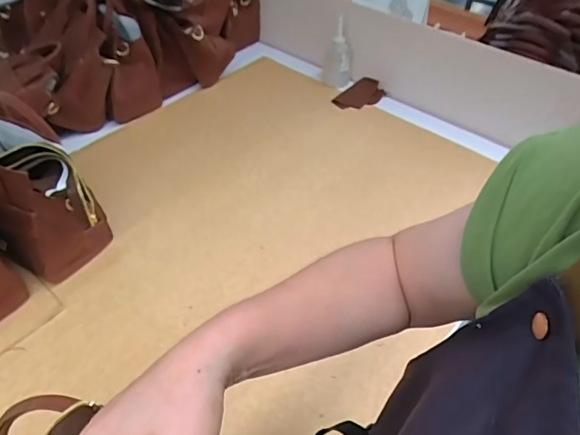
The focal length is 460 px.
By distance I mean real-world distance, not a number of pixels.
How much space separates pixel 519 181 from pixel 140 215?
2.282 feet

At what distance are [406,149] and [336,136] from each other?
0.148 m

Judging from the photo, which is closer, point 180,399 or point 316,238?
point 180,399

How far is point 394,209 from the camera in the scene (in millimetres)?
864

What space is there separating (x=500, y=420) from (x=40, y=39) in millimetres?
1109

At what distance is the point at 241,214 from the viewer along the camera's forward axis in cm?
82.6

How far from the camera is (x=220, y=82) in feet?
3.600

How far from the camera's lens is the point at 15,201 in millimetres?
627

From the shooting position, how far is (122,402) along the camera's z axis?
0.249 metres

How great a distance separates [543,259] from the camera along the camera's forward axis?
22.6 centimetres

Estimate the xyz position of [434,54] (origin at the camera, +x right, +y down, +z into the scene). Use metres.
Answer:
(0.301, -0.342, 0.974)

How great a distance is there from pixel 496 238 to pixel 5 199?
0.622 m

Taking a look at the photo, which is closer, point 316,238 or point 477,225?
point 477,225

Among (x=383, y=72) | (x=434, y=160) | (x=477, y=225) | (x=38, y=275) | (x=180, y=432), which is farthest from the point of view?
(x=383, y=72)

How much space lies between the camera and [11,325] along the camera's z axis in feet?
2.214

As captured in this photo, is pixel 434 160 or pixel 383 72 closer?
pixel 434 160

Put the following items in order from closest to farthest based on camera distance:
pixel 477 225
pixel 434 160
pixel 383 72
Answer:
pixel 477 225
pixel 434 160
pixel 383 72

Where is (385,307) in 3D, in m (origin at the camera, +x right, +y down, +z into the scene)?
(0.071, 0.067, 0.345)

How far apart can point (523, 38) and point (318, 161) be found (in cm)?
54.4

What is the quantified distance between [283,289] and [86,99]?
30.54 inches

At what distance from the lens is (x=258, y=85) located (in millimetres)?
1158

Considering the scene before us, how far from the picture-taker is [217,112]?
1.019 metres

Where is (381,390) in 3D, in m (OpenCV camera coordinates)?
(0.120, 0.228, 0.611)
